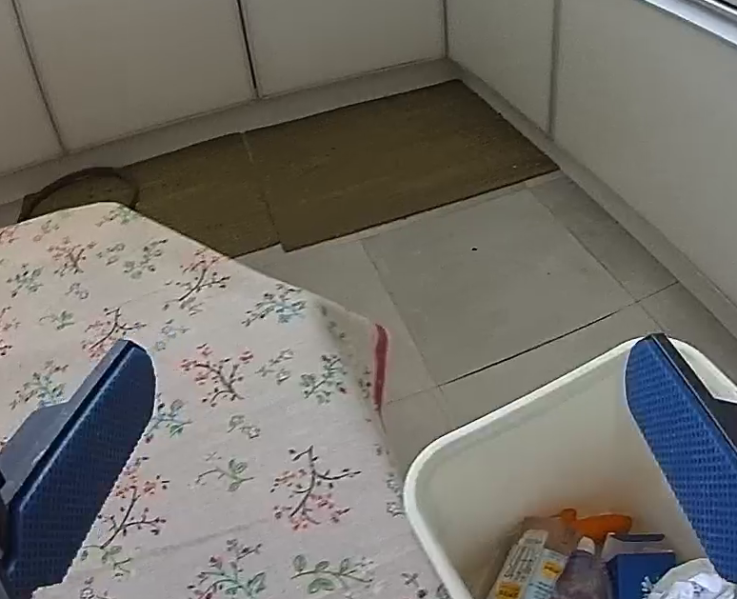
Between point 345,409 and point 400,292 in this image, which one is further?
point 400,292

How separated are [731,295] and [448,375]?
34.9 cm

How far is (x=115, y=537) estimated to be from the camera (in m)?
0.317

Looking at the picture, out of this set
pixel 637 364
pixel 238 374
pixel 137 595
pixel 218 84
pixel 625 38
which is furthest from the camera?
pixel 218 84

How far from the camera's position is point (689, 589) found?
340 mm

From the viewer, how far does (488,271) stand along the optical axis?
807 mm

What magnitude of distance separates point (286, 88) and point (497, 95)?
412 millimetres

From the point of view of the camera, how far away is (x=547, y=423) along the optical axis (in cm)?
36.8

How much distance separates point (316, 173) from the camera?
1.014m

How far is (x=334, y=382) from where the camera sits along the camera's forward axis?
0.391 metres

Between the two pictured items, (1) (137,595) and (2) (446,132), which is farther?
(2) (446,132)

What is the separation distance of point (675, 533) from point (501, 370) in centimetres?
30.8

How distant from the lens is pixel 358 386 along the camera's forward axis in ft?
1.344

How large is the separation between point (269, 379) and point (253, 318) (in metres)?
0.062

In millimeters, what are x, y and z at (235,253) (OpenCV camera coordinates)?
(-204, -66, 887)

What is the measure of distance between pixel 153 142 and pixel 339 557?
0.975 meters

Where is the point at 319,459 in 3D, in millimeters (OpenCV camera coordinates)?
(-30, 98, 347)

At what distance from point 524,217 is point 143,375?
0.831 m

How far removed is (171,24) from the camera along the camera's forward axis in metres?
0.908

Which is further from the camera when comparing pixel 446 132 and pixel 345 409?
pixel 446 132

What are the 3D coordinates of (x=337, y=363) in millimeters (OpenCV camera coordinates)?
(-22, 45, 410)

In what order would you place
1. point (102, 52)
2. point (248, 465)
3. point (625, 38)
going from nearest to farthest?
1. point (248, 465)
2. point (625, 38)
3. point (102, 52)

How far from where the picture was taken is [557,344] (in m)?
0.709
